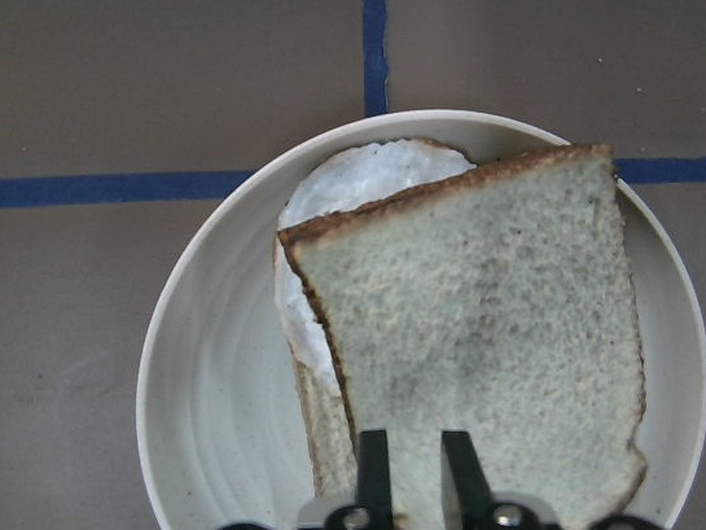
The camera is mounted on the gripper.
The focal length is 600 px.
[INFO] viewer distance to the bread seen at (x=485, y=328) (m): 0.18
